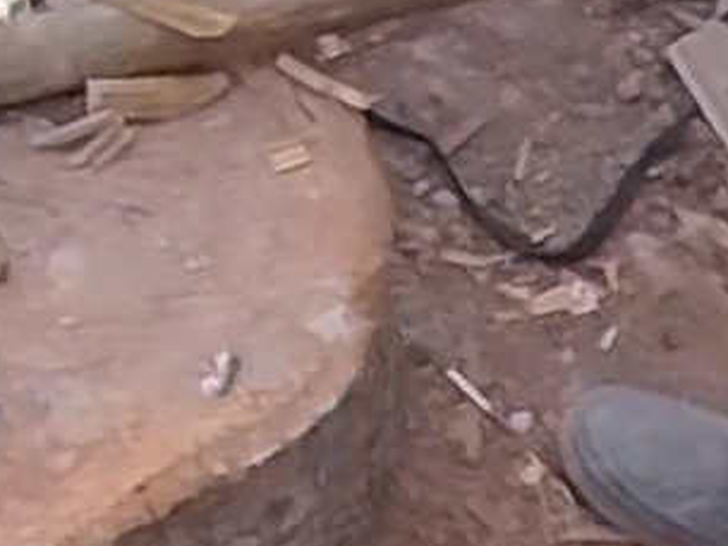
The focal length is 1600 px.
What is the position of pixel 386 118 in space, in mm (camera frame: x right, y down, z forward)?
(18, -124, 1283)

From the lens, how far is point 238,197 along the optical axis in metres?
0.599

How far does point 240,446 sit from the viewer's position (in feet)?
1.794

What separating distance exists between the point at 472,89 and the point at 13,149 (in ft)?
2.450

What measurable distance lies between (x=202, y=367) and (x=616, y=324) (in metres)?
0.668

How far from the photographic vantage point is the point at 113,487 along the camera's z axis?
53.2 centimetres

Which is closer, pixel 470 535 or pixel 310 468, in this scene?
pixel 310 468

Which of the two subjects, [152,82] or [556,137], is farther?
[556,137]

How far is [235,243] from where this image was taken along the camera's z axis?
587 millimetres

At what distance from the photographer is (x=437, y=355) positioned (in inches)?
46.09

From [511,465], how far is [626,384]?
0.326ft

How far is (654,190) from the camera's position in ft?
4.145

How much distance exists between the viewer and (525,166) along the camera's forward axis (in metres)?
1.267

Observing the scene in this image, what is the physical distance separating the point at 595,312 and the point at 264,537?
628 mm

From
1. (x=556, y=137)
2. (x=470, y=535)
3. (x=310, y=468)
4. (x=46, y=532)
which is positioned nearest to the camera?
(x=46, y=532)

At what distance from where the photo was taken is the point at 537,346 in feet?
3.867

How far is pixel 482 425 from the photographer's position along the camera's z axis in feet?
3.764

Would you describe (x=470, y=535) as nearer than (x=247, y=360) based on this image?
No

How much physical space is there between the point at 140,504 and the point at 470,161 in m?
0.770

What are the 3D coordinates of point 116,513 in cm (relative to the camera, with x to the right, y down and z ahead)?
(-8.1, 7.8, 52.9)

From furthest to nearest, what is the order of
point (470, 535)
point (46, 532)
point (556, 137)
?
point (556, 137)
point (470, 535)
point (46, 532)

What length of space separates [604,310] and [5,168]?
0.672 m

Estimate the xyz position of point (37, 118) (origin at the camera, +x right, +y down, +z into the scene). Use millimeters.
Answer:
(-123, -58, 603)
